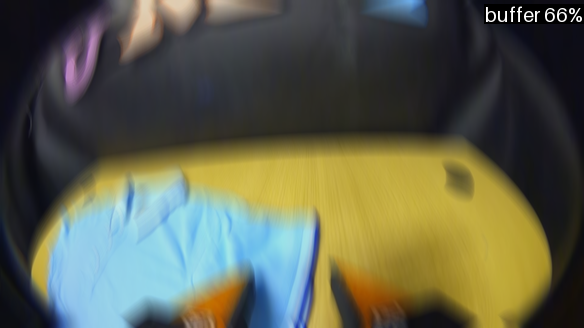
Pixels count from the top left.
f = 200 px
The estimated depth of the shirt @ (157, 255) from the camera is 15.2 cm.
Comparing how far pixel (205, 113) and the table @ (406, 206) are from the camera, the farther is pixel (205, 113).
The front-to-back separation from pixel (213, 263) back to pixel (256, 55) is 13.7 cm.
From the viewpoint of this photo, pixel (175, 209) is 22.9 cm away.
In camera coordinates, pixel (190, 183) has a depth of 28.3 cm.
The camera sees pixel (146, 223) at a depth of 19.8 cm.
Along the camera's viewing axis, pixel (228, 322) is 5.7 cm out.
